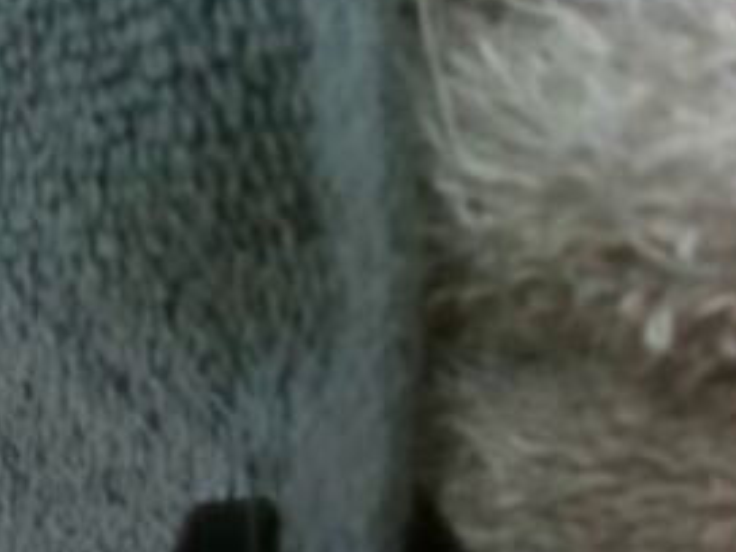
Input: Less than 30 centimetres between the lens and the surface at 225,247?
Output: yep
Input: Quick one: depth of the surface at 136,225? A rough figure will do.
Output: 12 centimetres
Input: Estimate depth: the surface at 55,166. A rough figure will do.
Output: 12 centimetres
Input: From the camera's point of view, is the surface at 217,33 more than 7 centimetres away?
Output: yep
Input: is the camera less than 20 centimetres away from the surface at 239,345
Output: yep
